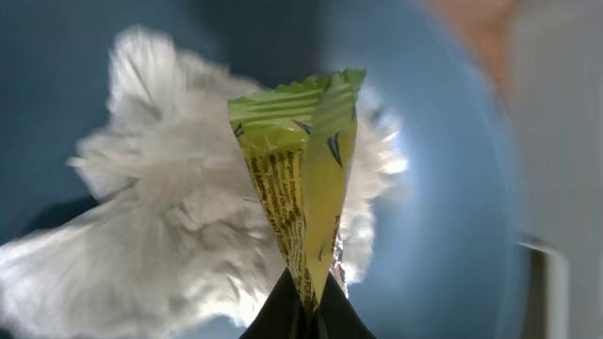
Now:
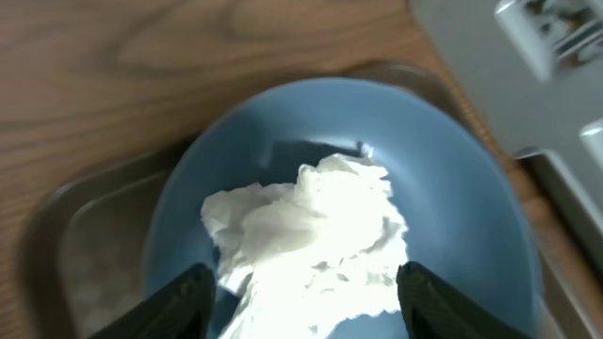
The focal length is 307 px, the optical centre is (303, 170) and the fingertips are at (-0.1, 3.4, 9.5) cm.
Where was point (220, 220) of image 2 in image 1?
[141, 82]
